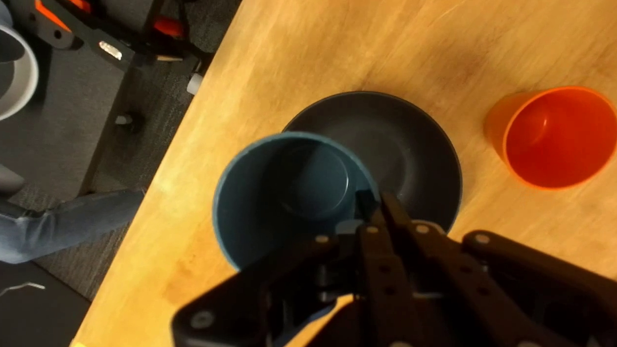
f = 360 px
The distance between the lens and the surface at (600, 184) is fourteen inches.
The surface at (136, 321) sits nineteen inches from the camera.
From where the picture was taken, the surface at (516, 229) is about fifteen inches away.
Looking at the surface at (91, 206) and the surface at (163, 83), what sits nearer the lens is the surface at (91, 206).
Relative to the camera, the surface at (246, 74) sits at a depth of fifteen inches.
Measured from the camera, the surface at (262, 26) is fourteen inches away.
